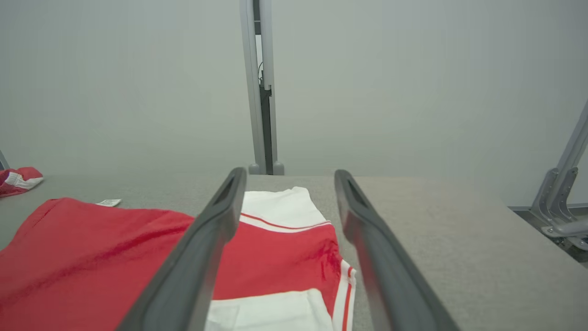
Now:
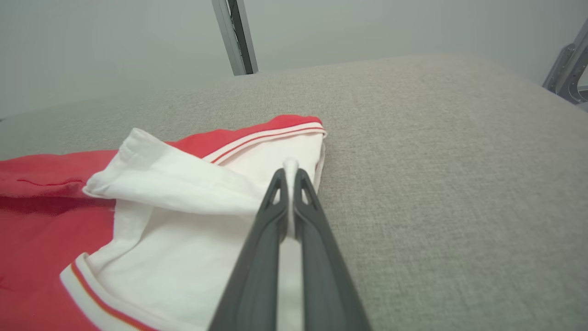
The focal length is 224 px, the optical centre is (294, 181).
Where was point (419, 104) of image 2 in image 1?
[428, 240]
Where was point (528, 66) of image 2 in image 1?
[518, 184]
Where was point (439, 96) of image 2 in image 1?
[444, 234]
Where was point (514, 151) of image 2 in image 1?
[506, 300]
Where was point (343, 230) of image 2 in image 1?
out of view
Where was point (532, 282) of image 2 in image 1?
out of view
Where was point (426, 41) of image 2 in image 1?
[427, 157]
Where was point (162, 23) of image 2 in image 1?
[212, 119]
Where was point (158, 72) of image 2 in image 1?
[197, 153]
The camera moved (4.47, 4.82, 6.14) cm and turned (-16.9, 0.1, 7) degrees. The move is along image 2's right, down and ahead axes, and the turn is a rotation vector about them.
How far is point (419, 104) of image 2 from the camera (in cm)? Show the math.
In image 1: (428, 240)
Lens distortion: small
Without the rotation = (428, 240) rotated by (16.9, -0.1, -7) degrees = (427, 157)
Disparity in y = 157 - 104 = 53 px
Pixels from centre = 157 - 181 = -24 px
Depth = (focal length · move down - pixels from centre · move ahead) / disparity = (224 · 4.82 - (-24) · 6.14) / 53 = (1079.68 - (-147.36)) / 53 = 1227.04 / 53 = 23.2 cm
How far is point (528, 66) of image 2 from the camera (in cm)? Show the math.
In image 1: (518, 184)
Lens distortion: too large to triangulate
Depth by eye ≈ 64.5 cm
